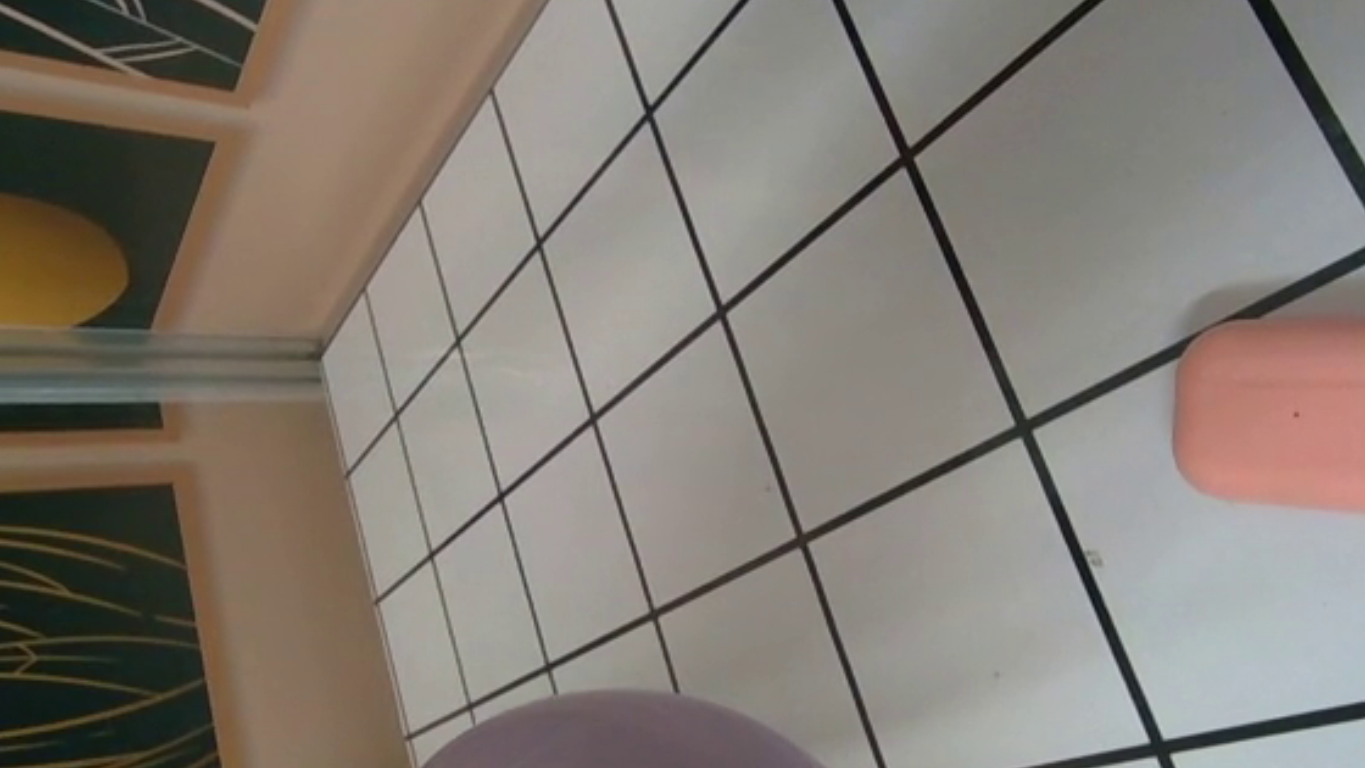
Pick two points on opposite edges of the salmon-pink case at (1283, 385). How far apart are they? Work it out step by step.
True size ~ 4.3 cm
Edge pixels: (1283, 320), (1283, 503)
Size in pixels = 503 - 320 = 183 px
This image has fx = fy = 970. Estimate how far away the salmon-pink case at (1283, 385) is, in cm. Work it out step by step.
Distance = focal length * true size / size in pixels = 970 * 4.3 / 183 = 22.8 cm
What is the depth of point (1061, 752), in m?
0.29
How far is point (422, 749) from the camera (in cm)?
65.8
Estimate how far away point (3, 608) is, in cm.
63.4
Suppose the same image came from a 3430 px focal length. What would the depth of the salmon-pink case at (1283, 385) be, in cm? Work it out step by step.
Distance = focal length * true size / size in pixels = 3430 * 4.3 / 183 = 80.6 cm
